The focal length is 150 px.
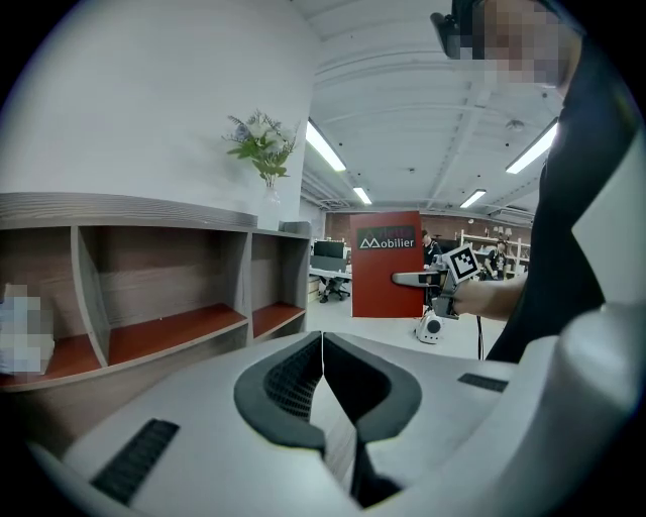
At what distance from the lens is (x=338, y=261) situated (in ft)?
8.802

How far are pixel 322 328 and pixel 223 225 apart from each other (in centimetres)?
227.8

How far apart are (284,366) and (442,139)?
2.943 meters

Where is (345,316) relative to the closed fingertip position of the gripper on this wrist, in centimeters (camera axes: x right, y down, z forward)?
(40.4, 99.3, 253.0)

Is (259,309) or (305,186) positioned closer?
(259,309)

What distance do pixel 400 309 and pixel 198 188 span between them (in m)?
0.570

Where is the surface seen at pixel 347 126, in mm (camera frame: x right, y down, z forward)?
(352, -1876, 1751)

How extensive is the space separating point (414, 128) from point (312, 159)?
1.807m

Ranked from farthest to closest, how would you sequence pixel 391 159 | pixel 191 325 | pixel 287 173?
pixel 391 159 → pixel 287 173 → pixel 191 325

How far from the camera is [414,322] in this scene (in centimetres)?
233.8

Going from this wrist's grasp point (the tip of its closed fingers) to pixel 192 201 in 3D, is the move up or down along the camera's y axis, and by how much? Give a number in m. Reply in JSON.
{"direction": "up", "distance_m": 0.194}

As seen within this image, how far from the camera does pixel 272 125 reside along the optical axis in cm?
30.8

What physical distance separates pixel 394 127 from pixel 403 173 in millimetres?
1384

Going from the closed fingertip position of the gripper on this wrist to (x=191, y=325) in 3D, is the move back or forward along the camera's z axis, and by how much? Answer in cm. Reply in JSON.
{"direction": "forward", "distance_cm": 14.3}

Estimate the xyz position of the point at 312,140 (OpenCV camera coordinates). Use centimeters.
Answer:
(-12.0, -136.0, 149.8)

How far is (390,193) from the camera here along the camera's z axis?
3.940 m

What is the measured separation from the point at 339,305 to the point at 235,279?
2999mm

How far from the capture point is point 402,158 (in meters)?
2.290

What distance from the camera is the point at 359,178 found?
334.0cm

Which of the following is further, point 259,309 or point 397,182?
point 397,182

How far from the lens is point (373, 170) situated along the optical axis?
2888 millimetres

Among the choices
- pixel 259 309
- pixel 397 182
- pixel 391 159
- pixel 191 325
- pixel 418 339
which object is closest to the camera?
pixel 191 325

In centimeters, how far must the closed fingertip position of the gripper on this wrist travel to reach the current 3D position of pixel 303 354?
3.3

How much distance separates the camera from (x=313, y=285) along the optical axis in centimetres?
341.4

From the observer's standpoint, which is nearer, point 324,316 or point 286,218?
point 286,218

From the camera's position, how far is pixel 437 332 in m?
1.676

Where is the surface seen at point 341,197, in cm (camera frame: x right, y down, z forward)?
(55.3, -181.2, 429.0)
